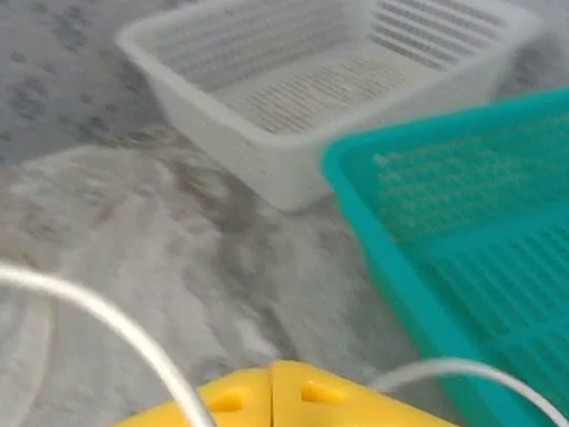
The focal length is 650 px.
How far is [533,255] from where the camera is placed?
1.692 ft

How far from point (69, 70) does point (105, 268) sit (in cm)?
25.5

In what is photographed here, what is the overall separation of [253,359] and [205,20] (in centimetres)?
36.2

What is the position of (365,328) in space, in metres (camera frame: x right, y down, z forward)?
(0.056, 0.079, 0.465)

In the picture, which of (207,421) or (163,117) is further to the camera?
(163,117)

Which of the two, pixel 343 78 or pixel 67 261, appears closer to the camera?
pixel 67 261

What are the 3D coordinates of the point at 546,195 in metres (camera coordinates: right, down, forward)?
(0.216, -0.016, 0.544)

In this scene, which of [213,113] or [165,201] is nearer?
[213,113]

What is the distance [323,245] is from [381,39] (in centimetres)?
34.3

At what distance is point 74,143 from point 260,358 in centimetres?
38.2

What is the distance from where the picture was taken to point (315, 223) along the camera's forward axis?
1.799 ft

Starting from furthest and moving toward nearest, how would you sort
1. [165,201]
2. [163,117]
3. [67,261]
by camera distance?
[163,117] → [165,201] → [67,261]

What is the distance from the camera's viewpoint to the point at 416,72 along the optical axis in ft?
2.40

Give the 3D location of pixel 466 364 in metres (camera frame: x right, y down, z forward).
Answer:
(0.085, 0.070, 0.315)

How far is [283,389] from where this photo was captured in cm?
8.5

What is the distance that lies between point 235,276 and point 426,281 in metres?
0.14

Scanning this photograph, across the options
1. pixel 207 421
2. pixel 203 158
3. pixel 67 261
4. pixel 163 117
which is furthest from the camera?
pixel 163 117

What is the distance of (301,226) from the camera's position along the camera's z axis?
0.55m

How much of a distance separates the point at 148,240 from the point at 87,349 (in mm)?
113

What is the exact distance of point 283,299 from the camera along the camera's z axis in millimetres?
486

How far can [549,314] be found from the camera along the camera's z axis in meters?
0.47

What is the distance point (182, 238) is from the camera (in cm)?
53.4

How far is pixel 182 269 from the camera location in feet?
1.67
